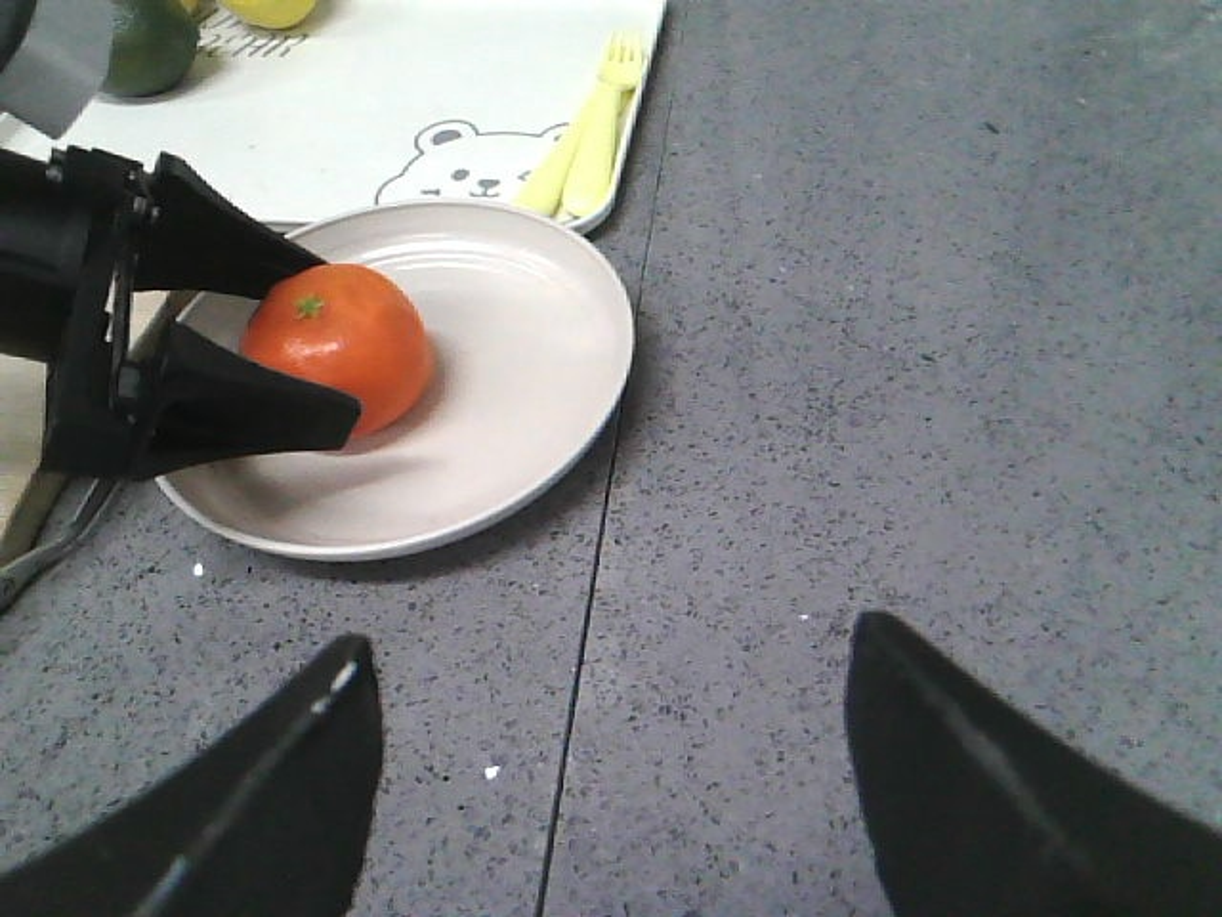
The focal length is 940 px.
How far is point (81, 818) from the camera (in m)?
0.29
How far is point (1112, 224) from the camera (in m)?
0.43
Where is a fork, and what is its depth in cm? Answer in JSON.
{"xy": [621, 67], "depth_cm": 53.4}
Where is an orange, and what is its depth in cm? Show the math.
Pixel: (337, 325)
Edge pixels: (275, 286), (419, 394)
Size in pixels = √((419 − 275)² + (394 − 286)²) = 180 px
Real size ≈ 6.7 cm
Depth = focal length × real size / size in pixels = 940 × 6.7 / 180 = 35.0 cm
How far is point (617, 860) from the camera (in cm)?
27.0
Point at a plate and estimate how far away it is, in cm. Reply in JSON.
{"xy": [524, 306], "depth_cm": 42.2}
